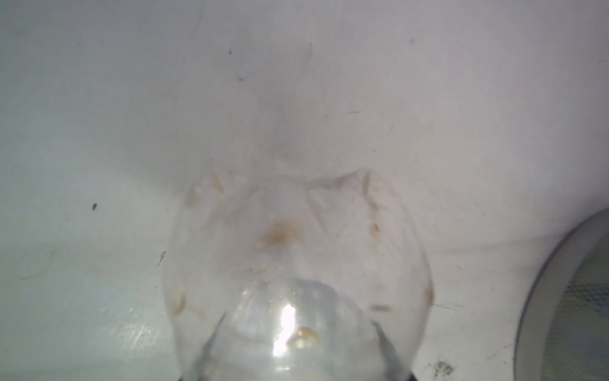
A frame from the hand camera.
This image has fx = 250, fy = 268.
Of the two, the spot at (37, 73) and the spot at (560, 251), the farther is the spot at (560, 251).
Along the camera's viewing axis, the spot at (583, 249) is 18.1cm out.
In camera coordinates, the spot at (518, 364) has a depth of 19.5cm.
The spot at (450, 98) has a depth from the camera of 16.0cm.
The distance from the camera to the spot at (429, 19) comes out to 15.2cm.
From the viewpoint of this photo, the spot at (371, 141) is 15.1cm away.
